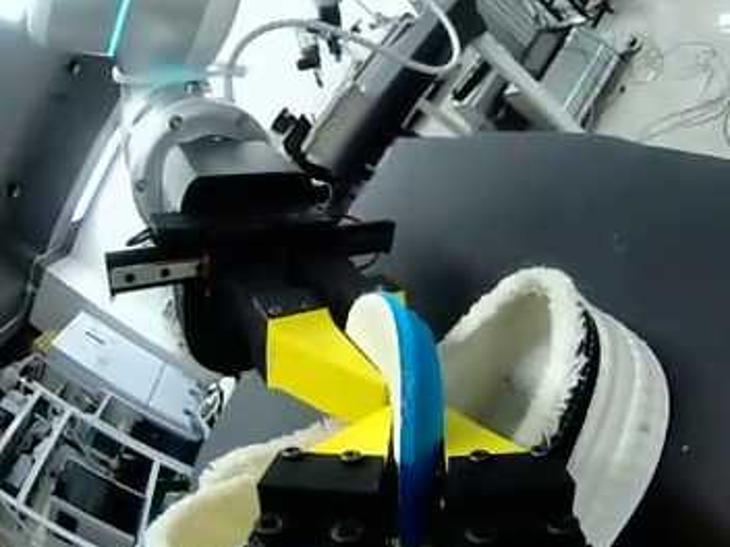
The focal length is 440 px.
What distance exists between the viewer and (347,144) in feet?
3.883

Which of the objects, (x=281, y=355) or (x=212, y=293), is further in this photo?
(x=212, y=293)

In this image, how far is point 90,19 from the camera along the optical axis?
0.714 ft

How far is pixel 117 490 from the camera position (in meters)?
2.587

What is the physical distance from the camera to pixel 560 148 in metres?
0.245

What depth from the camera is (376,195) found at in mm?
548

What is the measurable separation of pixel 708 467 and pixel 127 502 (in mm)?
3509

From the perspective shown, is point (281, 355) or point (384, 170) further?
point (384, 170)

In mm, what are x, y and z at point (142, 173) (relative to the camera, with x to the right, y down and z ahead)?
(-139, -60, 242)

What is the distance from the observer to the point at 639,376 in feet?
0.365

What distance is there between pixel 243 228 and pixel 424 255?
0.617 feet

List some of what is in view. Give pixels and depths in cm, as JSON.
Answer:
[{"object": "insole", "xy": [411, 376], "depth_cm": 10.7}]

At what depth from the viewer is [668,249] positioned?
0.465 ft

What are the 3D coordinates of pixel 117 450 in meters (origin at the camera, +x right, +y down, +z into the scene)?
(-2.158, 1.516, 3.107)

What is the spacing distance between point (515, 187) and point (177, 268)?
20.9 cm

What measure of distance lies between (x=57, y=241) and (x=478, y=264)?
5.247 meters

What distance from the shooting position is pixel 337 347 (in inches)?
5.11

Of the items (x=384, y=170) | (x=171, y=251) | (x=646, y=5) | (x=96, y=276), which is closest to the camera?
(x=171, y=251)
